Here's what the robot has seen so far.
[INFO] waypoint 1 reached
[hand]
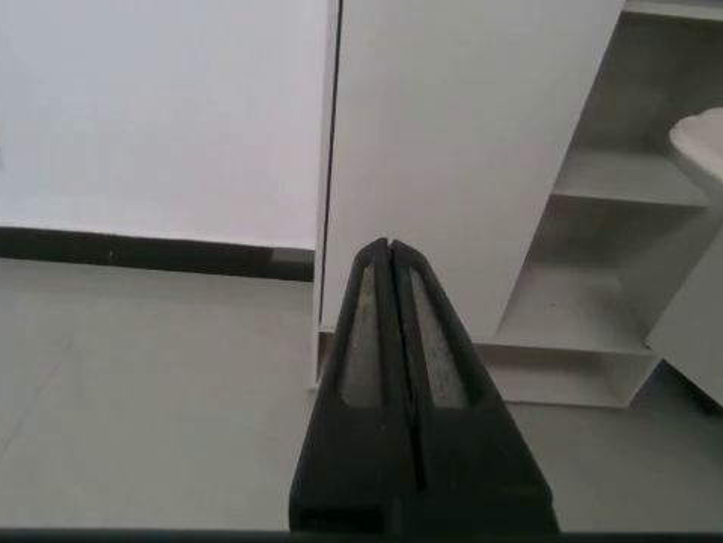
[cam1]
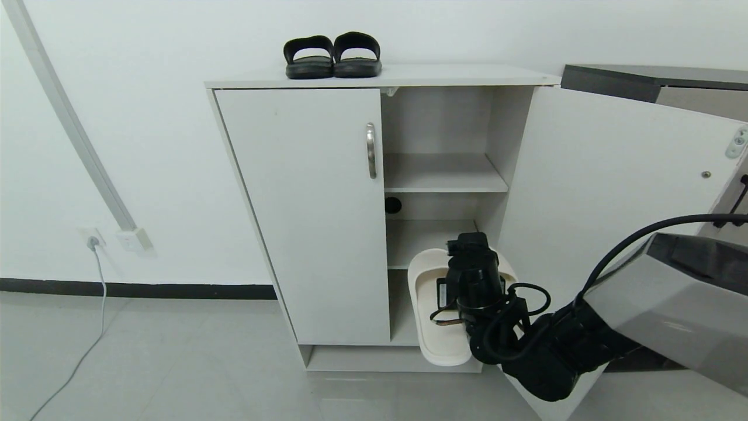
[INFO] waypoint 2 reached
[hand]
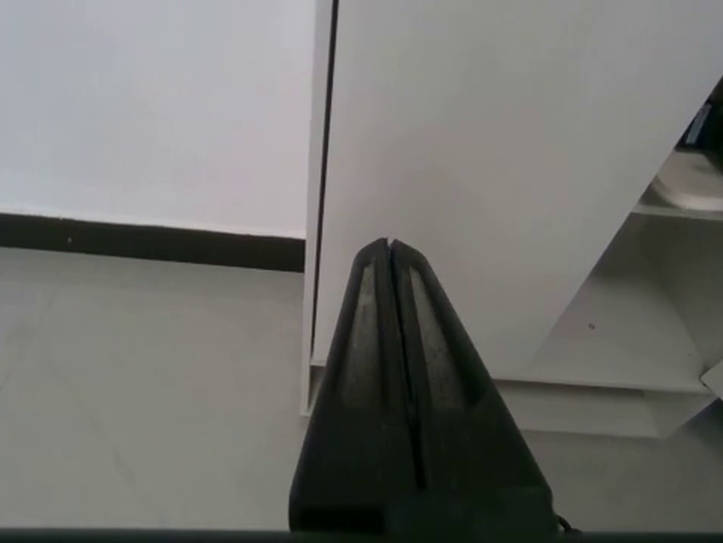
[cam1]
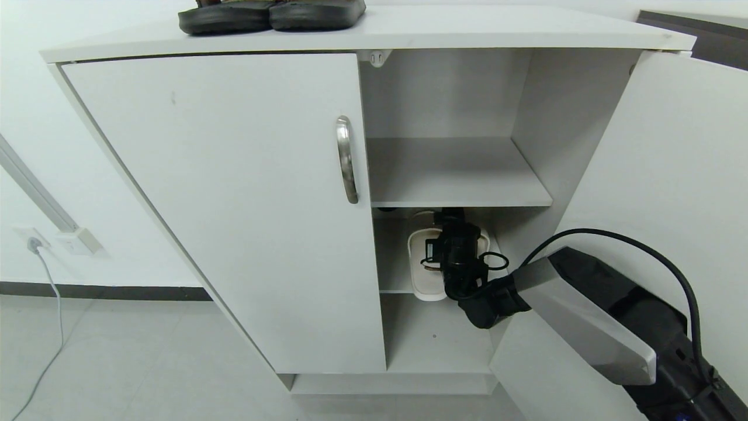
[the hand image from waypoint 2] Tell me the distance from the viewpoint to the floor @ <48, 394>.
approx. 676 millimetres
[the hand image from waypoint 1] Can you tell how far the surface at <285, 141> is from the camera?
approx. 863 millimetres
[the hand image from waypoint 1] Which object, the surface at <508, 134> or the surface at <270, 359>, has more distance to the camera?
the surface at <270, 359>
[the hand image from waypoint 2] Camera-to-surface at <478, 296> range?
approx. 501 millimetres
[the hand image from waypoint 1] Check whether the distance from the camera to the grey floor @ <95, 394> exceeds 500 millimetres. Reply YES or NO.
YES
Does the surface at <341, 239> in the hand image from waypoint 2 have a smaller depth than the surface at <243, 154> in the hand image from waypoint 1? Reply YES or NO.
YES
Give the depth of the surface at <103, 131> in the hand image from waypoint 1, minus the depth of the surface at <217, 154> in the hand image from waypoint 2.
123 millimetres
